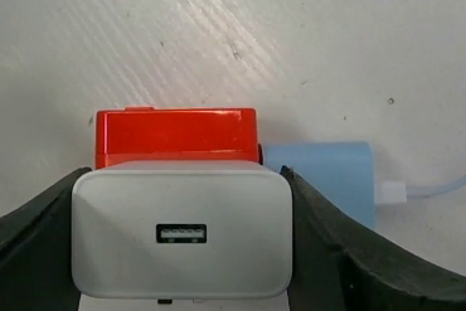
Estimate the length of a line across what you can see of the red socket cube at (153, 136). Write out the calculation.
Actual size ≈ 5.3 cm
Edge pixels: (96, 138), (257, 133)
Apparent size = √((257 - 96)² + (138 - 133)²) = 161 px
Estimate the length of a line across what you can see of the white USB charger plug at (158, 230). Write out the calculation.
Actual size ≈ 5.2 cm
Edge pixels: (72, 230), (291, 230)
Apparent size = 291 - 72 = 219 px
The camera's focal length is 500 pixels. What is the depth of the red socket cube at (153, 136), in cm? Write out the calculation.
Distance = focal length × actual size / apparent size = 500 × 5.3 / 161 = 16.5 cm
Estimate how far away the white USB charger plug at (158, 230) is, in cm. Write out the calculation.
Distance = focal length × actual size / apparent size = 500 × 5.2 / 219 = 11.9 cm
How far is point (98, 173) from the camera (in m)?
0.120
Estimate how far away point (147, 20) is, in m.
0.223
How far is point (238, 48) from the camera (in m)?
0.220
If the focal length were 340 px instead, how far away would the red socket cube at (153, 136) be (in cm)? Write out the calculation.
Distance = focal length × actual size / apparent size = 340 × 5.3 / 161 = 11.2 cm
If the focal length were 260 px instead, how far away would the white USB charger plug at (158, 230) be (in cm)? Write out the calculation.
Distance = focal length × actual size / apparent size = 260 × 5.2 / 219 = 6.2 cm
